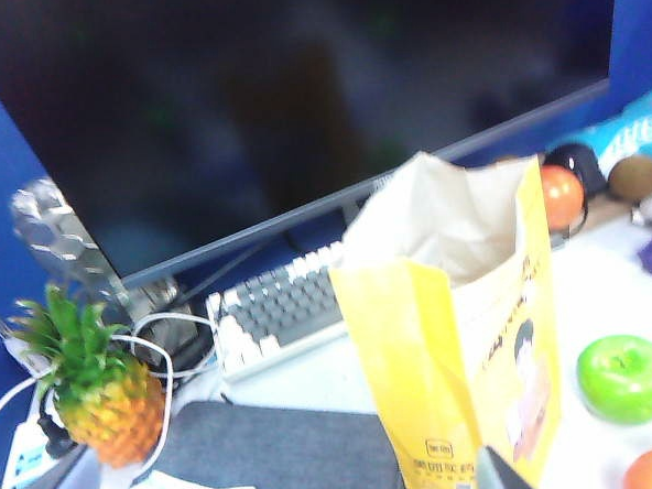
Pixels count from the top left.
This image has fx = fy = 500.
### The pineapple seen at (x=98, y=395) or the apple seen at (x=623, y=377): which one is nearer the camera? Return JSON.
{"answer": "apple"}

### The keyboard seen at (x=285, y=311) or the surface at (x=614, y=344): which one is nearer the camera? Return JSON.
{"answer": "surface at (x=614, y=344)"}

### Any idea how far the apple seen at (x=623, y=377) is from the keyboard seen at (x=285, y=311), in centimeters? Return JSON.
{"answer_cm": 37.8}

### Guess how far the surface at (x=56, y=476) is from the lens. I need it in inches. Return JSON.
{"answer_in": 3.2}

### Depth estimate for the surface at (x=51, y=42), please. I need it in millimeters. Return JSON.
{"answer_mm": 411}

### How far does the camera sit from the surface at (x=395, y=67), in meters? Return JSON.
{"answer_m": 0.510}

